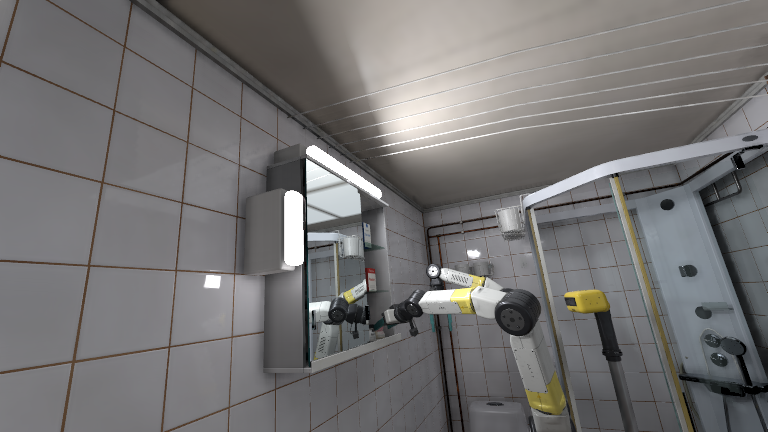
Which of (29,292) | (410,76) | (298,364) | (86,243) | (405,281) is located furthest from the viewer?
(405,281)

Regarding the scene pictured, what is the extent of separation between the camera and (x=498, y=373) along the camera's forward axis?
215.9cm

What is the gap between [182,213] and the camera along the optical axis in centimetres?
72.3

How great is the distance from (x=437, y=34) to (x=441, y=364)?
2152 mm

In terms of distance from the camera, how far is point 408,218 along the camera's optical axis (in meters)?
2.252

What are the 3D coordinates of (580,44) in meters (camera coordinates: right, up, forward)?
(0.611, 0.533, 0.989)

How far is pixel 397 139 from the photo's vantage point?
1.470m

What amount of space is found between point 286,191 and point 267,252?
0.172 m

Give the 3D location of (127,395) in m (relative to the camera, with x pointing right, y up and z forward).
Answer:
(-0.457, -0.320, 0.567)

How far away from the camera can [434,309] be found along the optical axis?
1.051 meters

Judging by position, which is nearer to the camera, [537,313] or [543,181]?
[537,313]

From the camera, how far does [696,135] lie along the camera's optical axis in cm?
169.6

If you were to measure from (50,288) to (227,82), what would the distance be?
0.657m

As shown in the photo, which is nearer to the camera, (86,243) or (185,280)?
(86,243)

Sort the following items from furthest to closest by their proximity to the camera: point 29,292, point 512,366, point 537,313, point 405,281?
1. point 512,366
2. point 405,281
3. point 537,313
4. point 29,292

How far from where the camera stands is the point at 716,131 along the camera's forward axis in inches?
61.71

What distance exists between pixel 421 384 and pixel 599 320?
1.179m

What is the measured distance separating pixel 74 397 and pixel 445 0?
3.594 ft

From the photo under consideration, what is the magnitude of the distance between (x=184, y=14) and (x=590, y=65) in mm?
1235

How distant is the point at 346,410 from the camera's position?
115.9 cm

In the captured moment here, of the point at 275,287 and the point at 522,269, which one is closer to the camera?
the point at 275,287

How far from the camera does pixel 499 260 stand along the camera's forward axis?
2307 millimetres

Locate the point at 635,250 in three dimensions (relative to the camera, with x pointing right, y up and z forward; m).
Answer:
(0.983, -0.135, 1.242)
